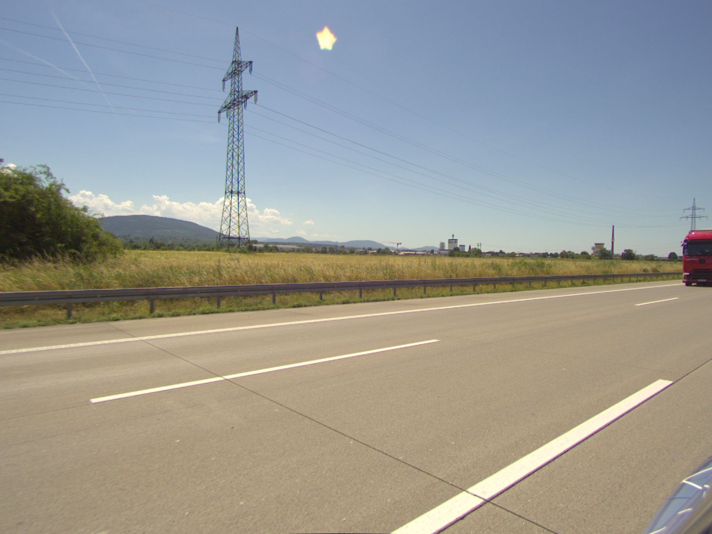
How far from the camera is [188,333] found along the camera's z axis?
9026 mm

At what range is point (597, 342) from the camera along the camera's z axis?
326 inches

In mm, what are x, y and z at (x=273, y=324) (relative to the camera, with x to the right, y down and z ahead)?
(-1956, 1307, 10478)

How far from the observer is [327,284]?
1635 centimetres

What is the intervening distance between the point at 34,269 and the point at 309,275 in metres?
9.98

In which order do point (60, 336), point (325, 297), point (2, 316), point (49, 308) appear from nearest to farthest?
point (60, 336), point (2, 316), point (49, 308), point (325, 297)

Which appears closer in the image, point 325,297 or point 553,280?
point 325,297

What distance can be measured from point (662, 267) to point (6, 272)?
59.7 m

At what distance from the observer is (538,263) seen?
34086 millimetres

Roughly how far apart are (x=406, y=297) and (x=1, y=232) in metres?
15.7

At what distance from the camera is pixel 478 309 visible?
14.0m

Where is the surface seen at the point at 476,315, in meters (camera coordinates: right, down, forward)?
(3.31, 1.29, 12.26)

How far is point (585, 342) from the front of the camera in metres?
8.29

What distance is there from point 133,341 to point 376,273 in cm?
1492

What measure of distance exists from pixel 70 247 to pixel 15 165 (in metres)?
3.74

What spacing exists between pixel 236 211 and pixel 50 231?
54124 mm

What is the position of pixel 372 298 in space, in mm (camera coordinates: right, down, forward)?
(614, 1184, 17048)

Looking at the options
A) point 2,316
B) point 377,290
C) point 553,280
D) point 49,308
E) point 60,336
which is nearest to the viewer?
point 60,336

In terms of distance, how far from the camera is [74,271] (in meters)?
13.7

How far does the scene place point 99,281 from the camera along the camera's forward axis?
1399cm

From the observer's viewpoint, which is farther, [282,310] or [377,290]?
[377,290]

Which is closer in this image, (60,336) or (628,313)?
(60,336)

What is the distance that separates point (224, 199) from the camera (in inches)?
2802
